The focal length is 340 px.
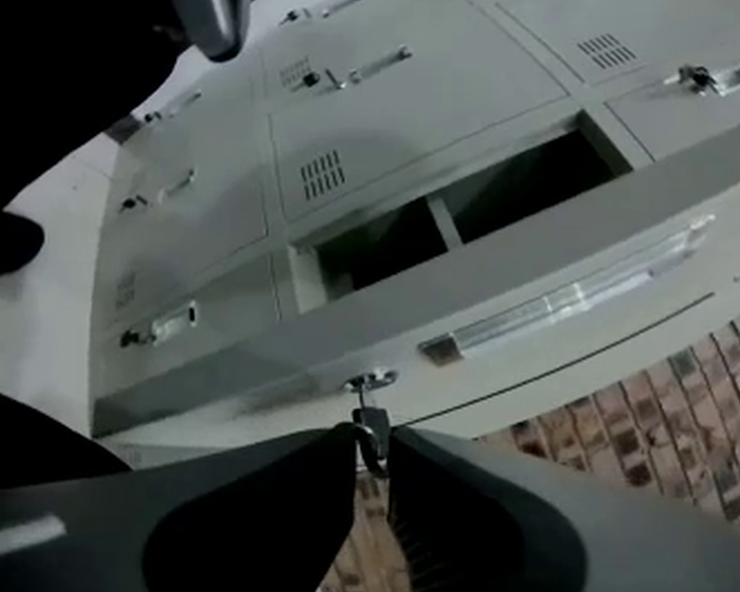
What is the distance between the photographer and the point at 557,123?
0.363 m

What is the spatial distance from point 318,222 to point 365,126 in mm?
165

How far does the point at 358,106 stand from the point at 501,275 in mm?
494

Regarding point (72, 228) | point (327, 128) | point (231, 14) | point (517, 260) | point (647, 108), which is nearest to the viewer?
point (517, 260)

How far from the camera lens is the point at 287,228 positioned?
0.460 metres

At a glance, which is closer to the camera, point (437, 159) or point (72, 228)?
point (437, 159)

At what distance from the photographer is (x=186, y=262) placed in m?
0.523

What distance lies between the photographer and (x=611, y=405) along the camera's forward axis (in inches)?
26.91

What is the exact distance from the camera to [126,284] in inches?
22.92

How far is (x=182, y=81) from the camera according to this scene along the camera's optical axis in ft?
2.350

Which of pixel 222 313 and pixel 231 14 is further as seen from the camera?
pixel 222 313

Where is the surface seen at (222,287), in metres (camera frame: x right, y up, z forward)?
(-0.217, 0.012, 0.476)

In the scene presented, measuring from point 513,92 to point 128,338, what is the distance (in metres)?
0.719

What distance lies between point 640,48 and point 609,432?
0.783 m

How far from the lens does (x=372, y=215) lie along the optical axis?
1.455ft

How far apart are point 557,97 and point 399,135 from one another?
223 millimetres

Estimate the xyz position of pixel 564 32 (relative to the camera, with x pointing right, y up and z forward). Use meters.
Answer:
(0.297, 0.403, 0.386)

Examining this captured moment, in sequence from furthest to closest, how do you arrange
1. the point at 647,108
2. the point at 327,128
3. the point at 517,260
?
the point at 327,128 → the point at 647,108 → the point at 517,260

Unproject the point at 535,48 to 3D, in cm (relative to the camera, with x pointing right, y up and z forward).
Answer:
(24.6, 36.8, 39.7)

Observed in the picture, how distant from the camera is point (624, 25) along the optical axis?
1.152 ft

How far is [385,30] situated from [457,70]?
0.201 meters

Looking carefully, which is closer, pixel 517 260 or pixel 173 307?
pixel 517 260

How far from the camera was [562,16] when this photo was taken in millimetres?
394
